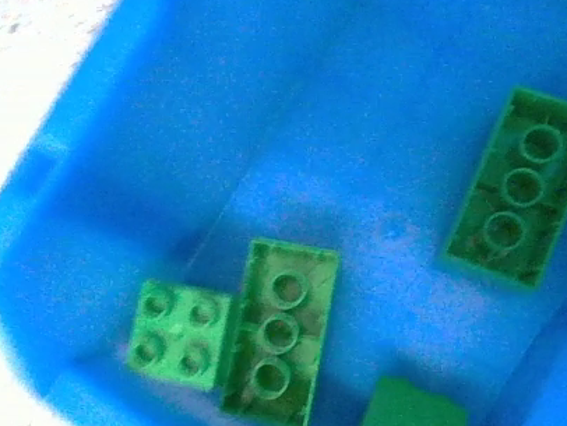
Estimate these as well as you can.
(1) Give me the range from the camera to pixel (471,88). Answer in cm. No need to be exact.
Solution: 22 cm.
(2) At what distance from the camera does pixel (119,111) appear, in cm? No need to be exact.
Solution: 13 cm.
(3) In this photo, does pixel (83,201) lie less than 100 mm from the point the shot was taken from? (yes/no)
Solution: No.
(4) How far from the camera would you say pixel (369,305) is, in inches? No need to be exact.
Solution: 8 in.
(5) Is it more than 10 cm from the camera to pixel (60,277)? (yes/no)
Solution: Yes.
